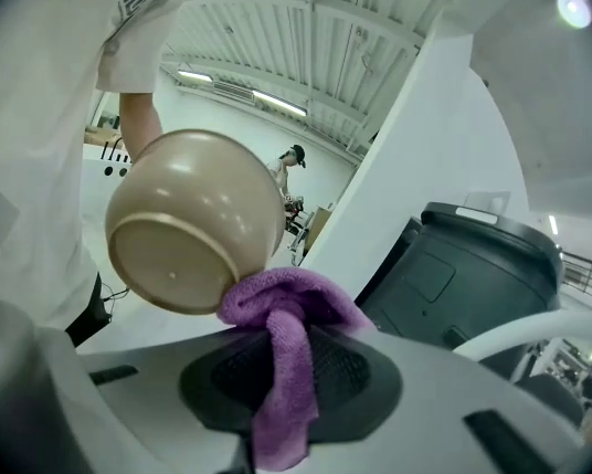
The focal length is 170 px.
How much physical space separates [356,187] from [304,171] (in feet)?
10.206

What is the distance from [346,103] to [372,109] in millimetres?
492

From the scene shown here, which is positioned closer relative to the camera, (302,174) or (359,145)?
(359,145)

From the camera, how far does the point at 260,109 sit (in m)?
3.044

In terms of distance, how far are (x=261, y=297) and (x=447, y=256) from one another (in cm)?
54.6

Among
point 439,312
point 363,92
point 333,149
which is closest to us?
point 439,312

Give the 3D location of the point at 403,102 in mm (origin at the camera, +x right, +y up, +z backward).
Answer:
(392, 487, -442)

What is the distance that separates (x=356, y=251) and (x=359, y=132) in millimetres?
2755

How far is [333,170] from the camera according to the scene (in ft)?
11.144

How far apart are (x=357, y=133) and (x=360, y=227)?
276.8 cm

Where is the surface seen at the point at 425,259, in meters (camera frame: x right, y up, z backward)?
(0.415, -0.071, -0.455)

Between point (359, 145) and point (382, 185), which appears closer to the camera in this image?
point (382, 185)

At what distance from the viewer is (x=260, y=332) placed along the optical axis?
0.281ft

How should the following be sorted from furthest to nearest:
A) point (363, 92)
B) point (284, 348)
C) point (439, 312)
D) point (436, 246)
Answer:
point (363, 92), point (436, 246), point (439, 312), point (284, 348)

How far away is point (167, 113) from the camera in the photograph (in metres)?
2.835

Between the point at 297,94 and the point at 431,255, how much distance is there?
9.626 feet

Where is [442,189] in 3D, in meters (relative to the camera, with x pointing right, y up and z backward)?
(0.554, 0.179, -0.501)

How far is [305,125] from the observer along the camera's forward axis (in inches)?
125.66

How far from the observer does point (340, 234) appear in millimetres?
571

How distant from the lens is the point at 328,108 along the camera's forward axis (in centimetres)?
222.6

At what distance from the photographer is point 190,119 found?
3.051m

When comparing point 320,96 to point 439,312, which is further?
point 320,96

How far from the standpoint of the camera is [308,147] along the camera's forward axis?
332.8cm
